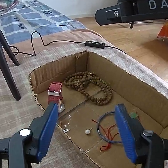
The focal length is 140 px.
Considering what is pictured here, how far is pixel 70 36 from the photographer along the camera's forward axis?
52.2 centimetres

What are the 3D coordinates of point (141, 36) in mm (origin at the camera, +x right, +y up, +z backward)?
(680, 545, -1463)

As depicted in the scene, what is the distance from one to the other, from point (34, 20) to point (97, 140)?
2.414ft

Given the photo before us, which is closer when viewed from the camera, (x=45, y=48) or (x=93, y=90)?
(x=93, y=90)

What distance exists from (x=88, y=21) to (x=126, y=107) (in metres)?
1.616

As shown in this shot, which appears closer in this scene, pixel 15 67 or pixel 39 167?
pixel 39 167

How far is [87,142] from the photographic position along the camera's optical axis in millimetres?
222

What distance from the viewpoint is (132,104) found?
0.291 m

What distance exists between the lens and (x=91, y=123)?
0.823 ft

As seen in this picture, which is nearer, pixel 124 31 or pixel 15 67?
pixel 15 67

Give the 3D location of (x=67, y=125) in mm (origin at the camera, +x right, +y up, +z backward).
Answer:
(-30, -76, -244)

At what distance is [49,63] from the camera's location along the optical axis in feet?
0.909

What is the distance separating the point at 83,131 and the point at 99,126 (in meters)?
0.032

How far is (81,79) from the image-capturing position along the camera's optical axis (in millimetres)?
324

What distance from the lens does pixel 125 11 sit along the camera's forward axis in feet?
0.285

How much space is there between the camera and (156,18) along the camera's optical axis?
0.078 metres

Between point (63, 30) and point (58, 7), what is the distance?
1.139 meters
